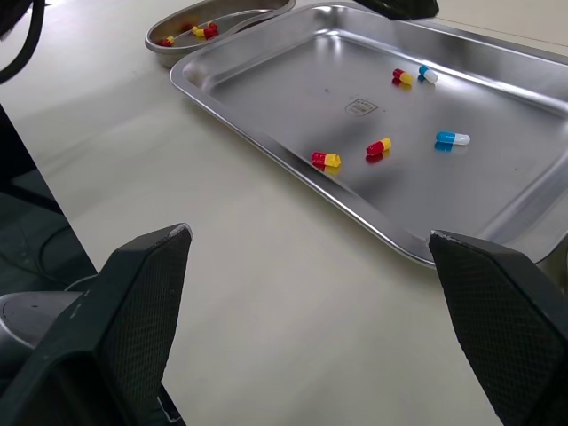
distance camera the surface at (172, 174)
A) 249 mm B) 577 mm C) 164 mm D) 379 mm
A)
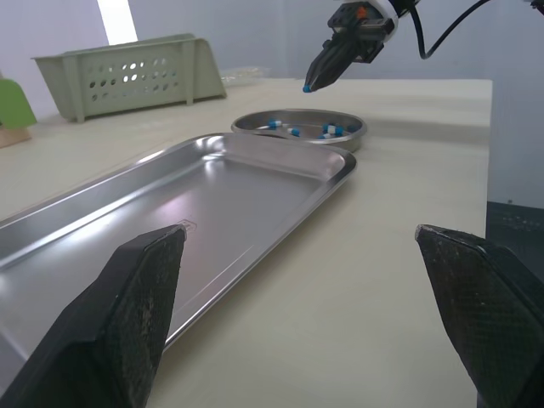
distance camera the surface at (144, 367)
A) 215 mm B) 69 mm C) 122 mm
B)
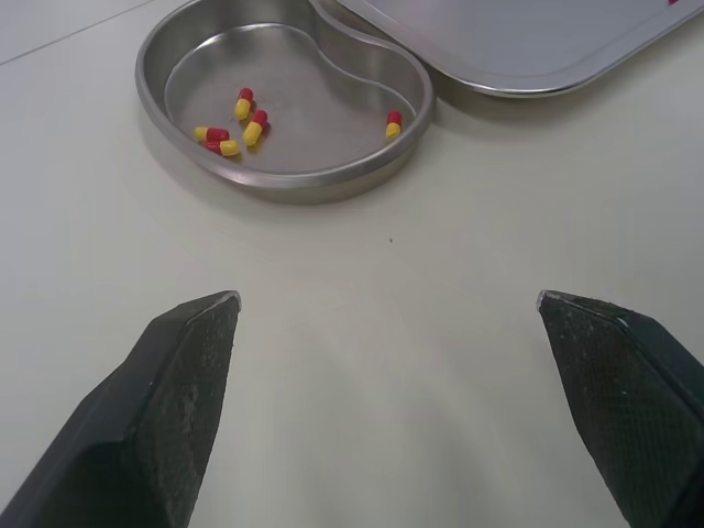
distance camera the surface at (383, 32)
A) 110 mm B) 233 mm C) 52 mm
B)
